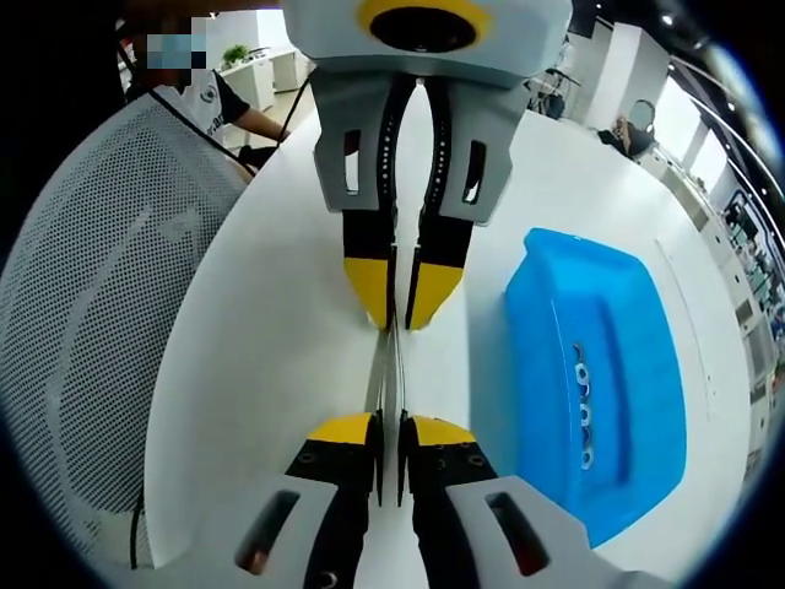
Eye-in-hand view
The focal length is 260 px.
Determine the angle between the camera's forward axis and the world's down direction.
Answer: 32 deg
